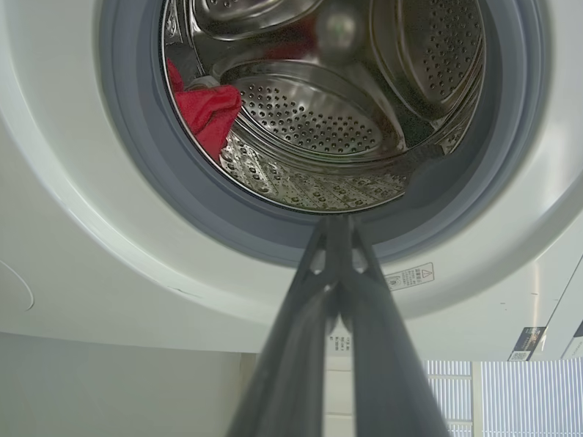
Q: how far is it the perforated steel drum located at [317, 120] to the surface at [58, 29]
In cm, please.
A: around 48.0 centimetres
Q: What depth would a depth sensor at the camera report for the perforated steel drum located at [317, 120] in cm?
A: around 70.7 centimetres
Q: If you measured from the camera, would the surface at [450, 191] or the surface at [569, 141] be closer?
A: the surface at [569, 141]
Q: i need the depth for the surface at [76, 296]
In cm, please.
A: around 44.7 centimetres
